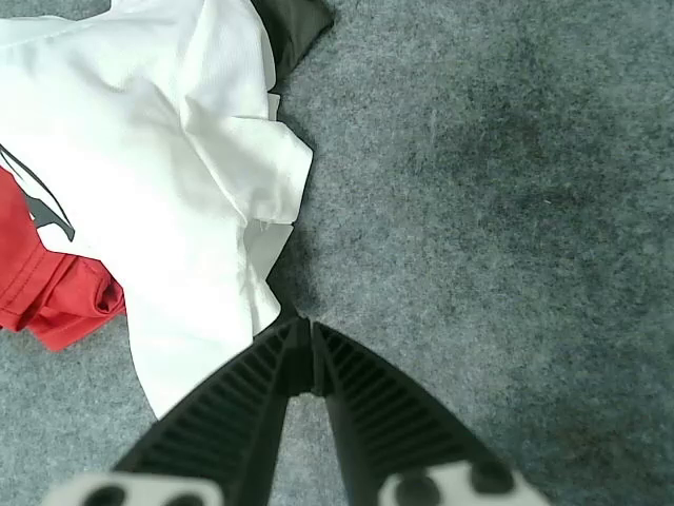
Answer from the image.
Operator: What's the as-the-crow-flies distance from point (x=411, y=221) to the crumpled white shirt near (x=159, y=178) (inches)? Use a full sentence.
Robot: The distance of point (x=411, y=221) from the crumpled white shirt near (x=159, y=178) is about 5.2 in.
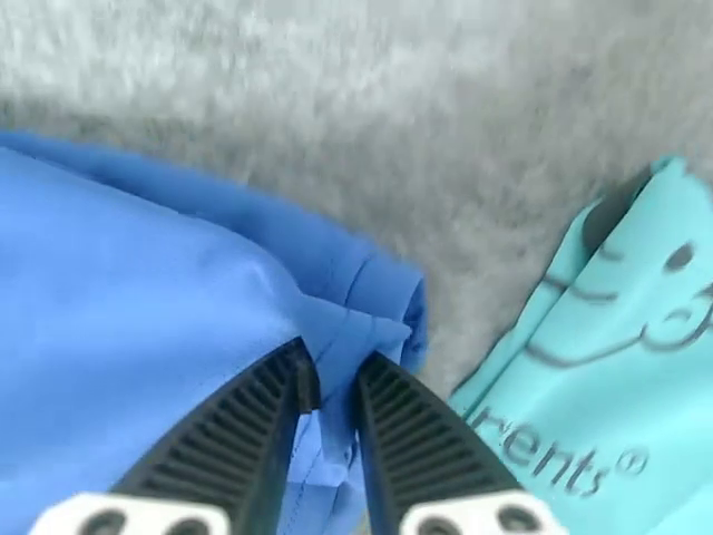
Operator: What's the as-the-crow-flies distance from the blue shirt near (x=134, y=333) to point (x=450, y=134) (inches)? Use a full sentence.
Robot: The distance of the blue shirt near (x=134, y=333) from point (x=450, y=134) is about 4.6 in.
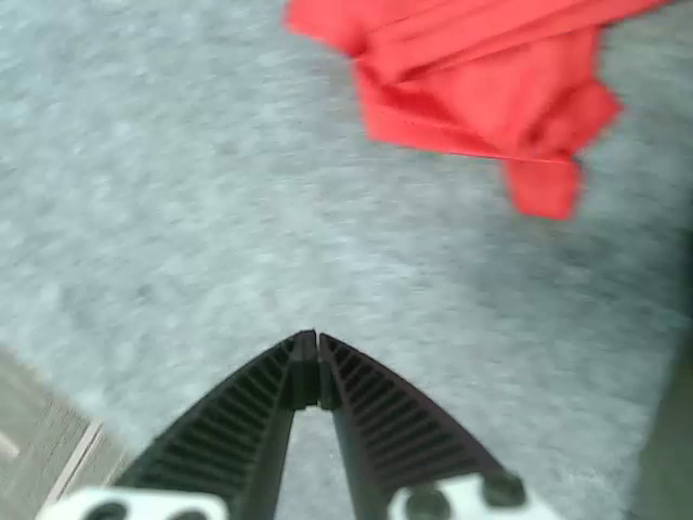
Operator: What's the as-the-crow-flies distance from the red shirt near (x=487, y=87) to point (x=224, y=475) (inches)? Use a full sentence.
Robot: The distance of the red shirt near (x=487, y=87) from point (x=224, y=475) is about 6.0 in.
